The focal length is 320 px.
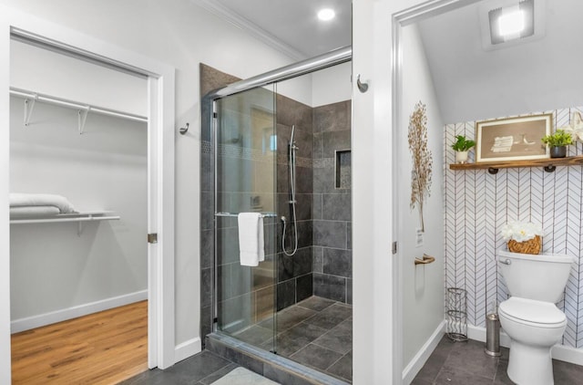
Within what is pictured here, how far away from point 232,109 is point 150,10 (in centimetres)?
84

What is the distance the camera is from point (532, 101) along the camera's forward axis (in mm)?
2412

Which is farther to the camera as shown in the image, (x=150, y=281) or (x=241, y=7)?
(x=241, y=7)

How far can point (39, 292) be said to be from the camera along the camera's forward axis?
288 centimetres

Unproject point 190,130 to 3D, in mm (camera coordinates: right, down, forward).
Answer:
(-766, -468, 2412)

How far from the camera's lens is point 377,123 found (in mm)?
1627

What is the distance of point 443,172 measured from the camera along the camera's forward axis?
282cm

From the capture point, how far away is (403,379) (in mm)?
1875

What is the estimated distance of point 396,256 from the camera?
1638 mm

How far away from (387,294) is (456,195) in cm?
160

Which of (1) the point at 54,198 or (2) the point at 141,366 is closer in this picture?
(2) the point at 141,366

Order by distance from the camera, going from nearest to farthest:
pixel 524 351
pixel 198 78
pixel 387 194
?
pixel 387 194 < pixel 524 351 < pixel 198 78

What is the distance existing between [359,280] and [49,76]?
327cm

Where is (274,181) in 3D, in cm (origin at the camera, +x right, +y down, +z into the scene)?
(-14, -9, 256)

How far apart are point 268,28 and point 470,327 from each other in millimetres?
3204

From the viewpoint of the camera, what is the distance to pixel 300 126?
3400 millimetres

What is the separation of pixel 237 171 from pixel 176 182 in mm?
457

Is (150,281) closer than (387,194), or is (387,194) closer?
(387,194)

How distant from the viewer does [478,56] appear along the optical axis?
236 cm

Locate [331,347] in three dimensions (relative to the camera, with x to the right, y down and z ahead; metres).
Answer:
(0.30, 1.18, 2.43)

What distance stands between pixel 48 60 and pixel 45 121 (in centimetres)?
56

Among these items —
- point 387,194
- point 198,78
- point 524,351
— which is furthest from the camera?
point 198,78

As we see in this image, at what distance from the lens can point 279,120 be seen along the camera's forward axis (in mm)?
2898
